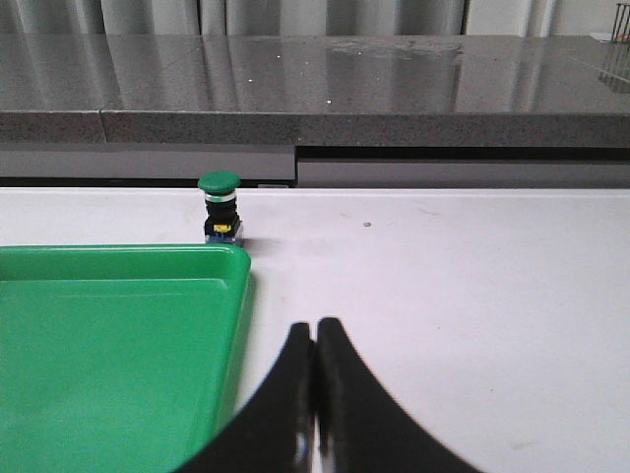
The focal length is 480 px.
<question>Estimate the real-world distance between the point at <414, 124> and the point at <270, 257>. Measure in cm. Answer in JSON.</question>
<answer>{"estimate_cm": 23.5}</answer>
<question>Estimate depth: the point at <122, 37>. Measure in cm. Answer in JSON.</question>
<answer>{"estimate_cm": 103.0}</answer>
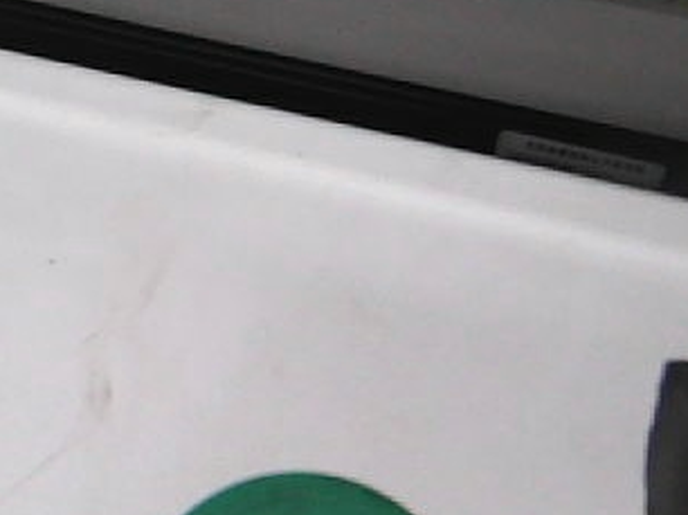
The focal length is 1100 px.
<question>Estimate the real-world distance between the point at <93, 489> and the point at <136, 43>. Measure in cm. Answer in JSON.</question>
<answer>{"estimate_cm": 12.3}</answer>
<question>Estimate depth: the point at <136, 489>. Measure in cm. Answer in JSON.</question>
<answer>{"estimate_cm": 20.8}</answer>
